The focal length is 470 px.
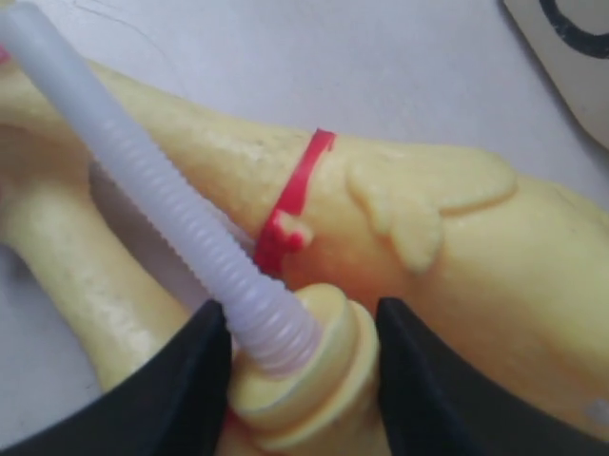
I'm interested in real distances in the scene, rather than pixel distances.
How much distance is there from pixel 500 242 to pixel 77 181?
12.8 cm

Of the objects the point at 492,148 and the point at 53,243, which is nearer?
the point at 53,243

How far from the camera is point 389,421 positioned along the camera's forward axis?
103 millimetres

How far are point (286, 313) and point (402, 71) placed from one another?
167 mm

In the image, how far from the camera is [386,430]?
0.344 ft

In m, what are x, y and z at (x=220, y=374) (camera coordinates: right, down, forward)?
(-0.018, 0.036, 0.100)

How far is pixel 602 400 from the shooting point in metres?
0.12

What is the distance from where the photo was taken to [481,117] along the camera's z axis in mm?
226

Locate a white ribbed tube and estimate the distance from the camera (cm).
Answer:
(144, 180), 9.5 cm

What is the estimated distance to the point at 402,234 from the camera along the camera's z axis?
0.398 ft

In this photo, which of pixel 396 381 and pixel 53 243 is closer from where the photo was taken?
pixel 396 381

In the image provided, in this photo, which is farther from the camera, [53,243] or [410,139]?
[410,139]

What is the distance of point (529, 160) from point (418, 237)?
13.2 centimetres

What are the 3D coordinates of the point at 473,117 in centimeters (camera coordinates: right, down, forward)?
(8.2, -4.3, 22.5)

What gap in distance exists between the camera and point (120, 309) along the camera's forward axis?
5.13 inches

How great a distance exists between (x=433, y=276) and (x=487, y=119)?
0.429 feet

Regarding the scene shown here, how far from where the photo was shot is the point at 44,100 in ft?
0.42

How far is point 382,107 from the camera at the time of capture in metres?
0.22
